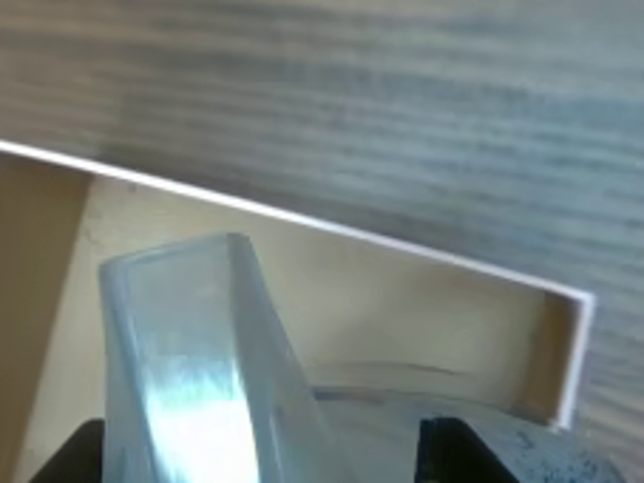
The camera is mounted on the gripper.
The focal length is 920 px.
camera to the surface at (208, 163) distance pls
I need it in centimeters. Tell me briefly.
It's roughly 36.4 centimeters from the lens.
distance camera the surface at (265, 83)
I need it in centimeters. Tell me briefly.
Roughly 36.2 centimeters.
How far back from the lens is the surface at (364, 294)? I need it in centimeters. Tell me briefly.
It's about 35.3 centimeters away.
Quick sanity check: the surface at (588, 29) more than 80 centimeters out from the camera? True or false?
False.
How far is the surface at (588, 29) from the surface at (208, 163)? I need it in centimeters. Tell me briefly.
About 15.5 centimeters.
what depth is the surface at (364, 228) at
I need it in centimeters. Tell me briefly.
That's 35.6 centimeters.
Please report the distance between the lens and the surface at (12, 63). I need it in centimeters. Tell me briefly.
It's roughly 37.5 centimeters from the lens.
